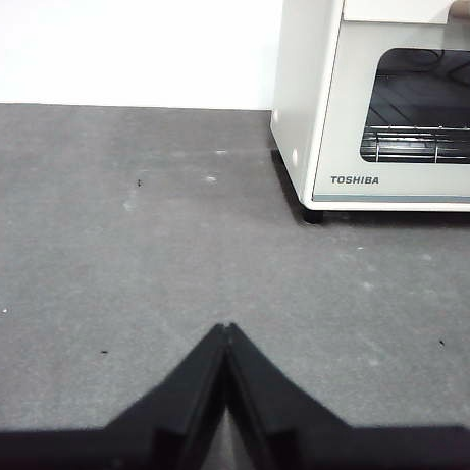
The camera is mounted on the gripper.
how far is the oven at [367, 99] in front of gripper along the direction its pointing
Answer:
26.2 cm
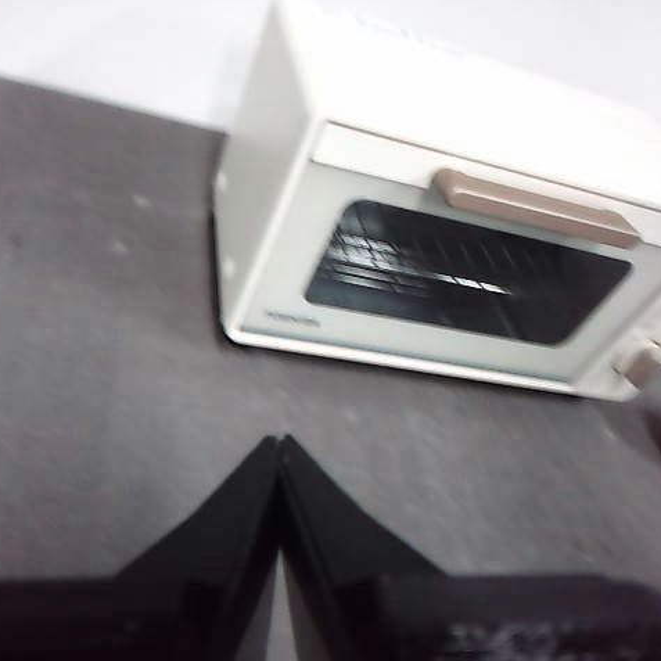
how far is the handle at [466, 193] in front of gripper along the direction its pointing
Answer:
24.9 cm
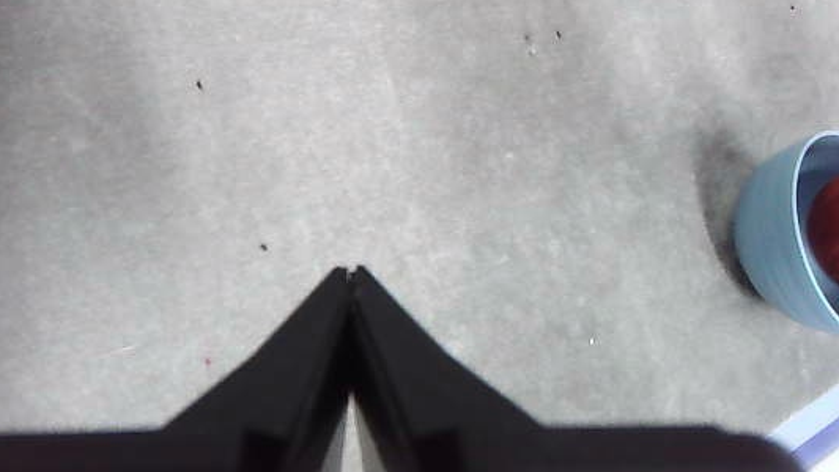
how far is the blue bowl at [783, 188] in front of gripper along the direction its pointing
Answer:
25.6 cm
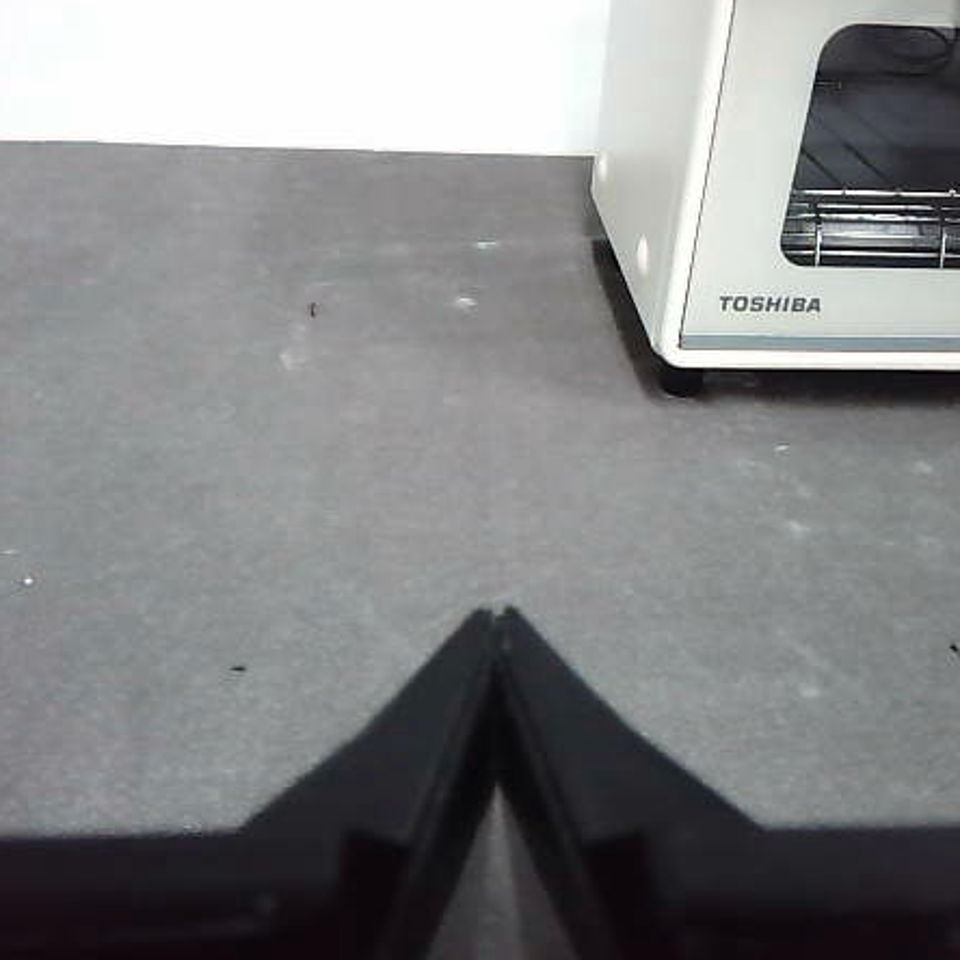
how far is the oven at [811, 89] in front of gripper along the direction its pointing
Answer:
25.9 cm
